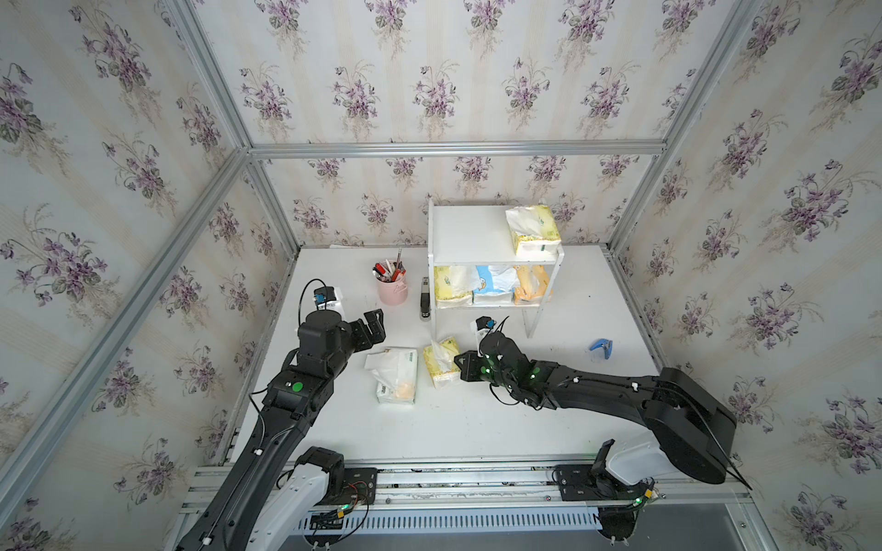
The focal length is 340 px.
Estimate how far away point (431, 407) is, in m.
0.859
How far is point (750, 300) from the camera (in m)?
0.744
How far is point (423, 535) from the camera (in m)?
0.694
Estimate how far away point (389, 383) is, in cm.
84.6
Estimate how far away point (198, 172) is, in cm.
79.3
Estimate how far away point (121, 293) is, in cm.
60.3
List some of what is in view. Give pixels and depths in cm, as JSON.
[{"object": "blue tissue pack", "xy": [487, 293], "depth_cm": 83.5}, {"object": "pens in cup", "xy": [387, 272], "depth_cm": 102.3}, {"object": "aluminium base rail", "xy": [426, 497], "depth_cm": 73.4}, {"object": "pink pen cup", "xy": [392, 293], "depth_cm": 100.9}]
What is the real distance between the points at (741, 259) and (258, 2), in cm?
121.8
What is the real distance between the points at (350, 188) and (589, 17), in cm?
77.2
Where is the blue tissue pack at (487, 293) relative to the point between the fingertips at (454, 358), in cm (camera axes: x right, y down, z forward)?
8.3, -16.5, -1.2
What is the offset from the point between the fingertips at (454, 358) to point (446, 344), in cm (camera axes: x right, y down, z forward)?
-1.8, -2.9, 3.7
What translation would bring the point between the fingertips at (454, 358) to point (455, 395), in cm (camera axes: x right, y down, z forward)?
0.6, 10.2, 3.0
